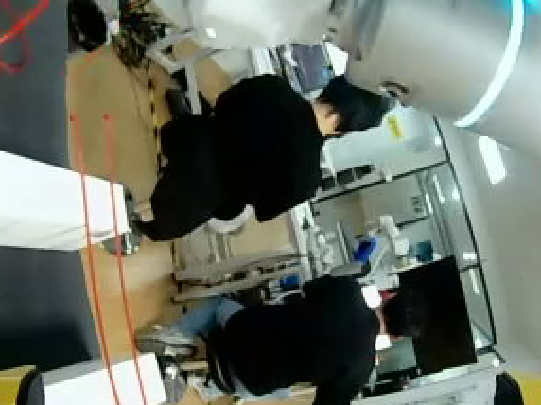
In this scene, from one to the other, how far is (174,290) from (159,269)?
157mm

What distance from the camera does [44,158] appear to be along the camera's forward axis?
1.620ft

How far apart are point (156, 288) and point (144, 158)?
0.75 metres

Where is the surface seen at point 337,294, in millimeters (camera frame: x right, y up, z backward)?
(268, -366, -1551)

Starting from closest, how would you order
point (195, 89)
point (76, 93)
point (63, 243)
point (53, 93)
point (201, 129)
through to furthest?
point (63, 243), point (53, 93), point (201, 129), point (76, 93), point (195, 89)

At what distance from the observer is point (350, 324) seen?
146.7 cm

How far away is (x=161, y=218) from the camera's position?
129.9cm

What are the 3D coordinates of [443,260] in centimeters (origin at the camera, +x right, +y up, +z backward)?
(93.8, -31.2, -200.7)

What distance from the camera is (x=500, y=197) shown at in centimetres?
423.2

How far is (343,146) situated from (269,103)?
462.5 centimetres

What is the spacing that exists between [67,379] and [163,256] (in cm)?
183.6

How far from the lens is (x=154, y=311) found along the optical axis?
1866 millimetres

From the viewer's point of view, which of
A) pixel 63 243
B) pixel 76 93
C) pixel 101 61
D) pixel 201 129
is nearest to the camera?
pixel 63 243

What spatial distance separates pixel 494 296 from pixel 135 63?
5.50 m

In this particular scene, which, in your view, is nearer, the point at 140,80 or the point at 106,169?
the point at 106,169

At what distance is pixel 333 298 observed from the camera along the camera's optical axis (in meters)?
1.55

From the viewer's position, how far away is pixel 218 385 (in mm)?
1573

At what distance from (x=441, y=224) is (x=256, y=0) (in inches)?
228.55

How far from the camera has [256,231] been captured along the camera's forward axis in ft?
9.91

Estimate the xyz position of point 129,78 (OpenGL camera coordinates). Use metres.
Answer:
(-0.852, 0.750, -2.230)

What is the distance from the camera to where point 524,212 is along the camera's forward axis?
3544mm

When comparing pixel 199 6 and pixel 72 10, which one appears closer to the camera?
pixel 199 6

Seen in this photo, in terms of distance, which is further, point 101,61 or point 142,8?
point 142,8
